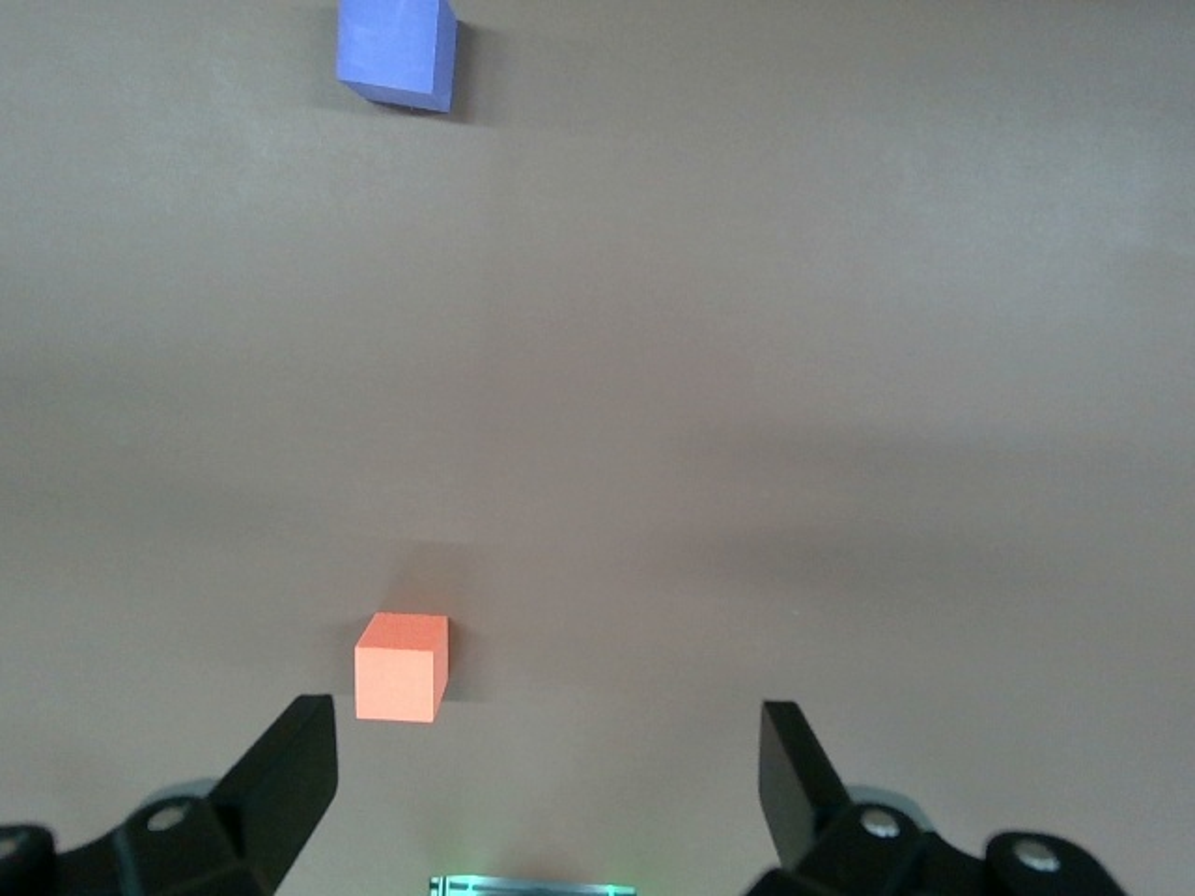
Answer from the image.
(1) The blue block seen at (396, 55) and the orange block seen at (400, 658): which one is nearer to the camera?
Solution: The blue block is nearer the lens.
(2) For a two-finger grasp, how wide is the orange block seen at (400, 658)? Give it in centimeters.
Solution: Somewhere near 7 centimeters.
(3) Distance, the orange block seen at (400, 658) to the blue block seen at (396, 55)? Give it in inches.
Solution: It comes to 16 inches.
